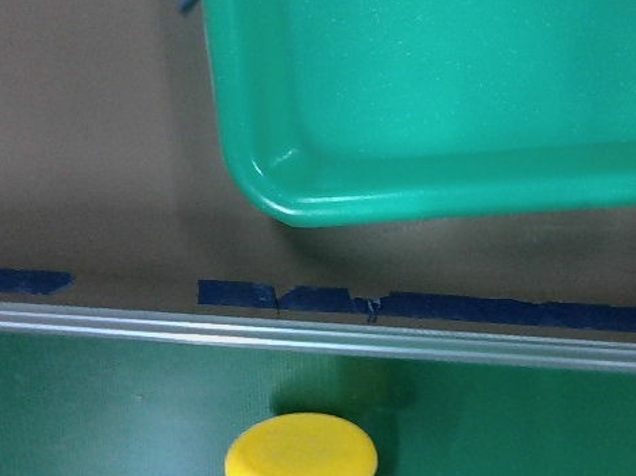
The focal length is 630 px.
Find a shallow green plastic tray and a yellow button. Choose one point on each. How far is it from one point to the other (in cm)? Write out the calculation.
Shallow green plastic tray: at (382, 107), depth: about 22.4 cm
Yellow button: at (301, 463), depth: about 16.6 cm
Gap in the image plane: about 11.5 cm
Depth gap = 22.4 - 16.6 = 5.8 cm
Total distance = sqrt(gap in the image plane^2 + depth gap^2) = sqrt(11.5^2 + 5.8^2) = 12.9 cm
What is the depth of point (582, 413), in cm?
17.7
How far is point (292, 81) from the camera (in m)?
0.223
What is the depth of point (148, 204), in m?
0.240
